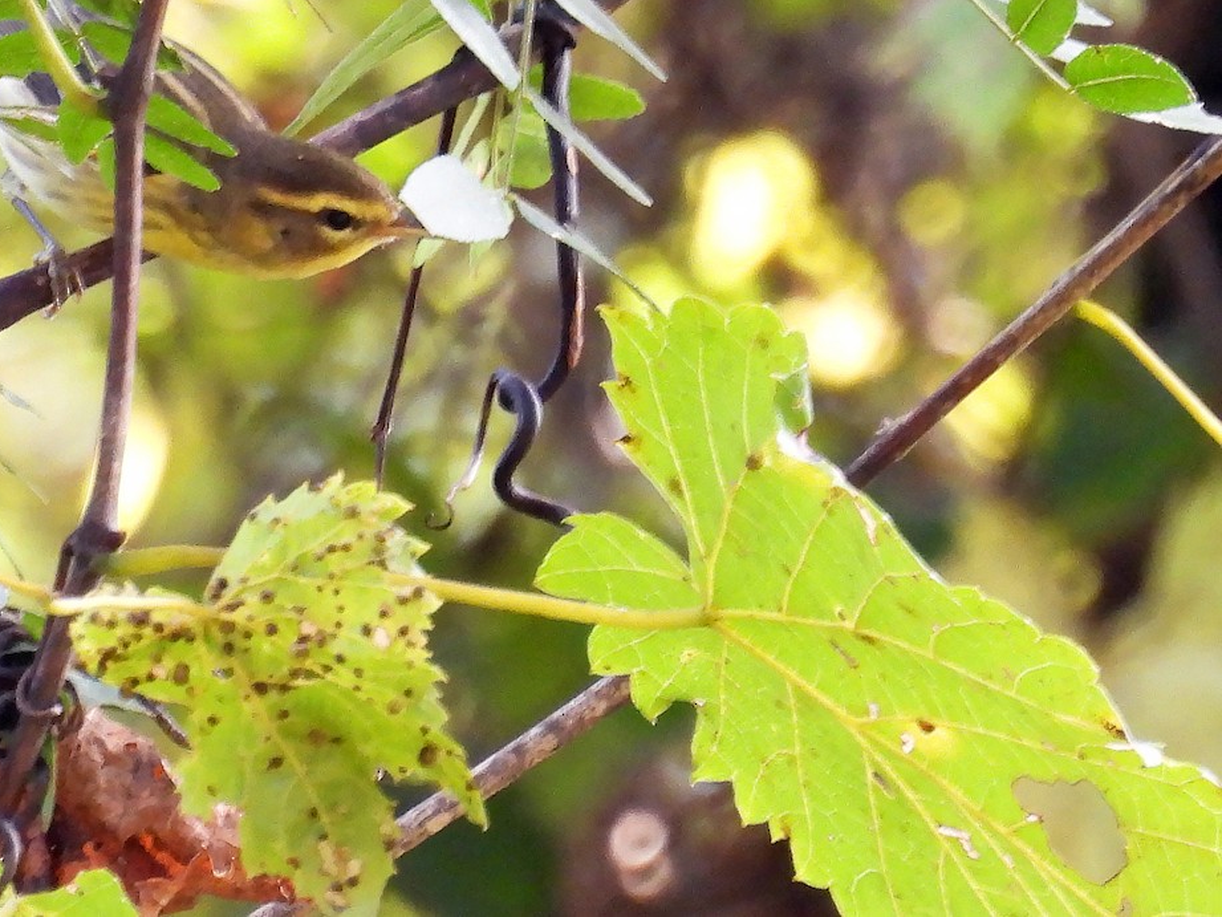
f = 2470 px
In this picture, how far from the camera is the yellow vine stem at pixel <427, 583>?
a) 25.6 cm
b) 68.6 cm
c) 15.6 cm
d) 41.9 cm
d)
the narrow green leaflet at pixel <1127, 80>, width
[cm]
1.3 cm
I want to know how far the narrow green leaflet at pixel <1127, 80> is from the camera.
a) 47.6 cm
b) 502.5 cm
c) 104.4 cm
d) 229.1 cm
a)
